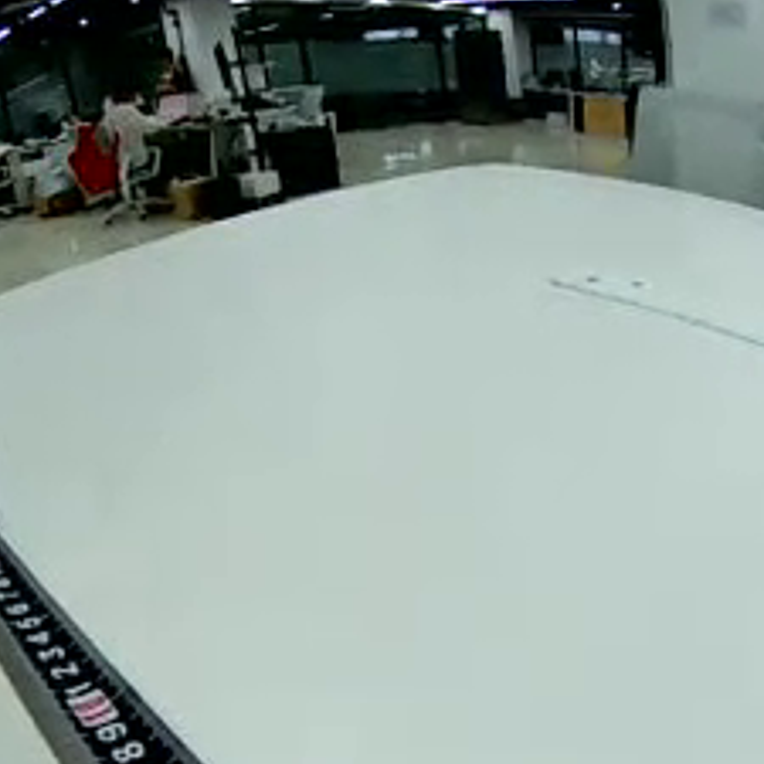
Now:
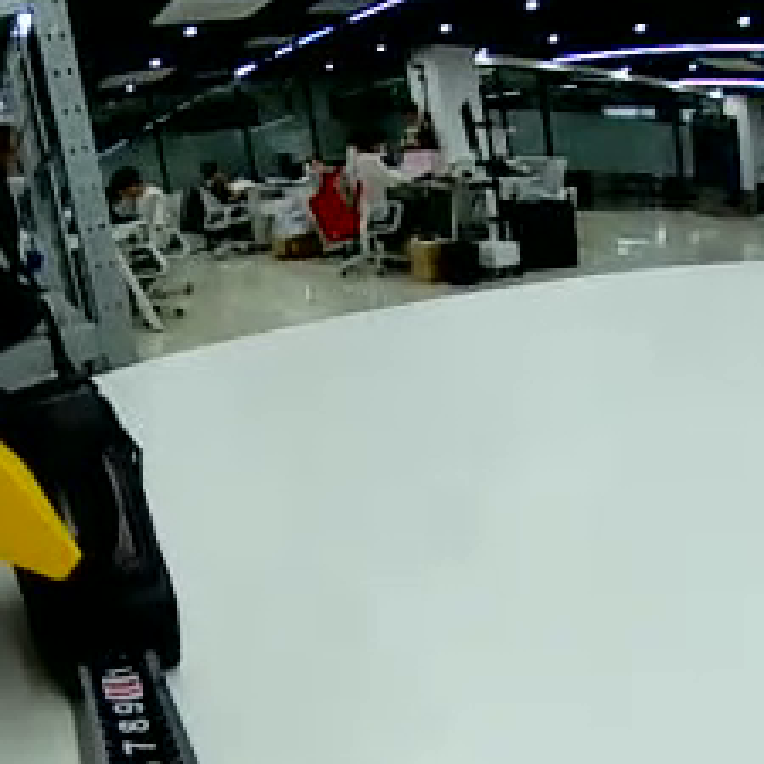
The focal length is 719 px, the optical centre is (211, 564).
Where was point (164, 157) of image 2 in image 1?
out of view
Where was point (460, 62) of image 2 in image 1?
[213, 4]
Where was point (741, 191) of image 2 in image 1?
[508, 99]
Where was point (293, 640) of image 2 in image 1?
[63, 478]
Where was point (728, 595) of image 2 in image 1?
[373, 402]
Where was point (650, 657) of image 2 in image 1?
[307, 444]
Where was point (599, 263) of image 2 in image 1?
[359, 180]
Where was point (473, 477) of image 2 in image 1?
[189, 361]
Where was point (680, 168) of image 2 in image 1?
[444, 82]
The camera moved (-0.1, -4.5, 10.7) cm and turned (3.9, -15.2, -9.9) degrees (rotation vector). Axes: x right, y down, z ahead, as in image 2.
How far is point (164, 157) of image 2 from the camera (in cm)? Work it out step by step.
In image 1: out of view, so can't triangulate
Depth ~ 546.2 cm
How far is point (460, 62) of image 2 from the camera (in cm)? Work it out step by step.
In image 1: (213, 4)
Lens distortion: too large to triangulate
Depth ~ 466.3 cm
